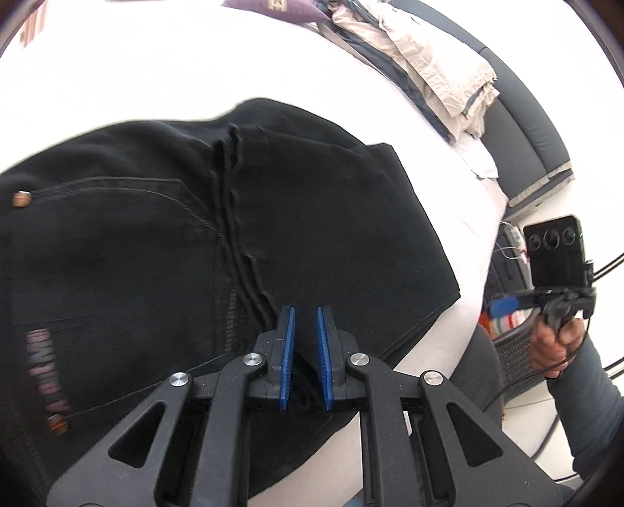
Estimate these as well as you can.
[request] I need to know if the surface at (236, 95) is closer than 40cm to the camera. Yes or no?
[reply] Yes.
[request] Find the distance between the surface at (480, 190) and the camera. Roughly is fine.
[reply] Roughly 80cm.
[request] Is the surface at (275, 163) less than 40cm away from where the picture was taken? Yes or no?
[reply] Yes.
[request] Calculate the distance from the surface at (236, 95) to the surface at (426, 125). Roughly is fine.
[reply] Roughly 80cm.
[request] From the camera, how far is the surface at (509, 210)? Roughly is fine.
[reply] Roughly 117cm.
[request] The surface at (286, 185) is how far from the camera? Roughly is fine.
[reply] Roughly 18cm.
